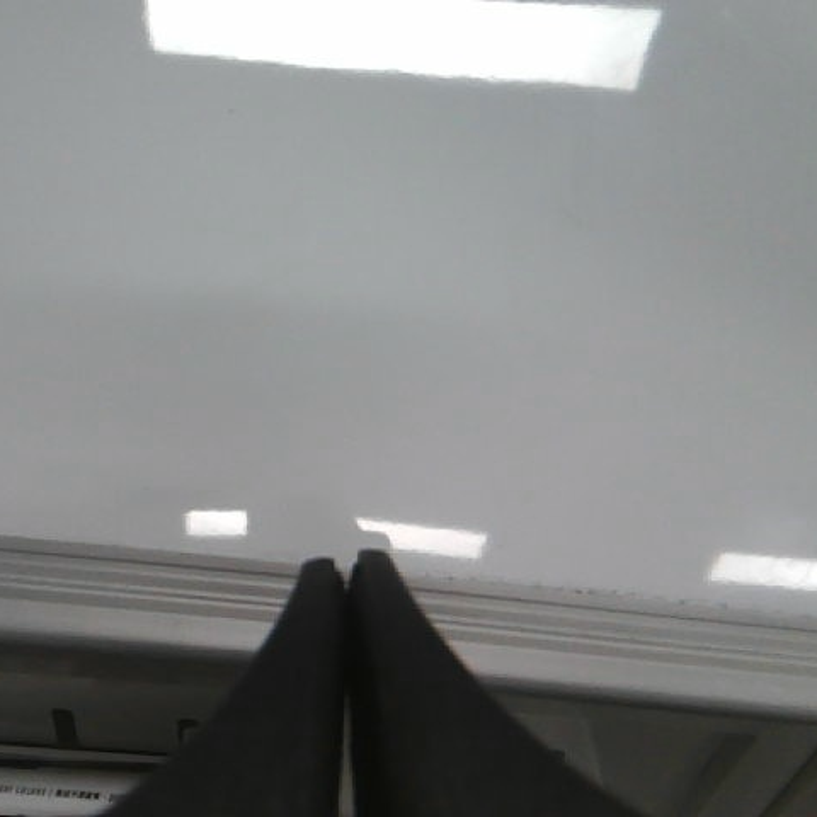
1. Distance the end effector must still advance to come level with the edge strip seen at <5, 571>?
0.047 m.
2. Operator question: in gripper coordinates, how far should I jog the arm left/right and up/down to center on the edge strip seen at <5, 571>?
0.069 m to the left; 0.022 m down.
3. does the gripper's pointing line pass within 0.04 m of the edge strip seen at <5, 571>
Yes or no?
No.
